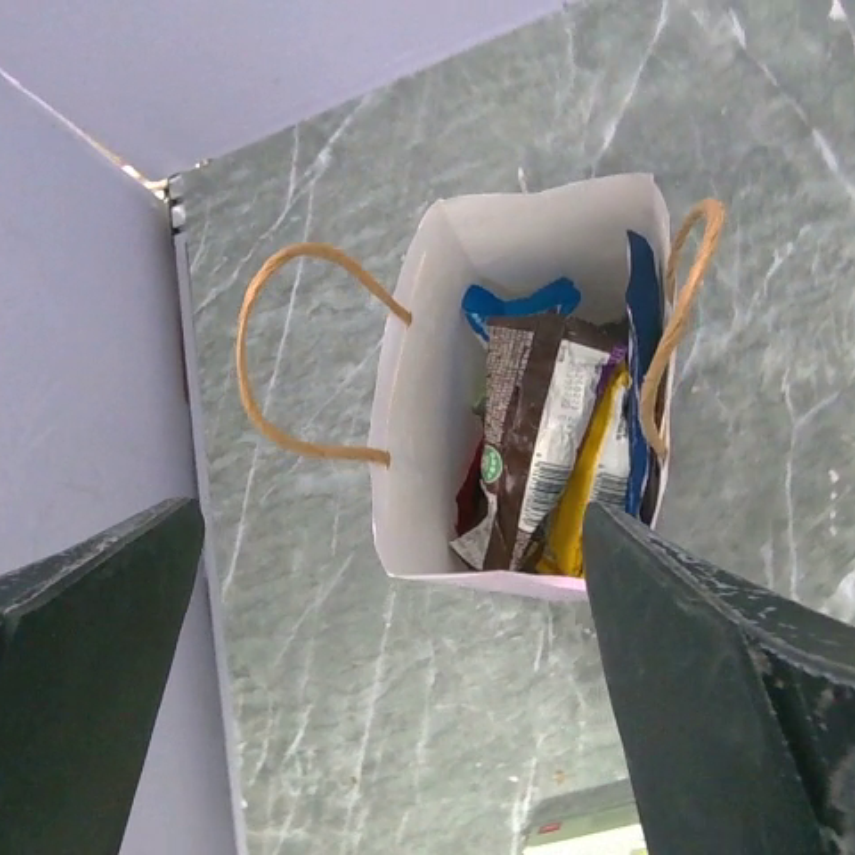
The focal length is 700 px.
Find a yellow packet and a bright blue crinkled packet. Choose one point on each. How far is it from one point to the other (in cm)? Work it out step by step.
Yellow packet: pixel (599, 476), depth ≈ 30.1 cm
Bright blue crinkled packet: pixel (558, 298), depth ≈ 32.9 cm
Offset in the image plane ≈ 8.3 cm
Depth offset = 32.9 - 30.1 = 2.8 cm
Distance = sqrt(offset in the image plane^2 + depth offset^2) = sqrt(8.3^2 + 2.8^2) = 8.8 cm
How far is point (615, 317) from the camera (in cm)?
32.8
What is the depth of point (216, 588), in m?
0.508
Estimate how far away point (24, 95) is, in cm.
50.2
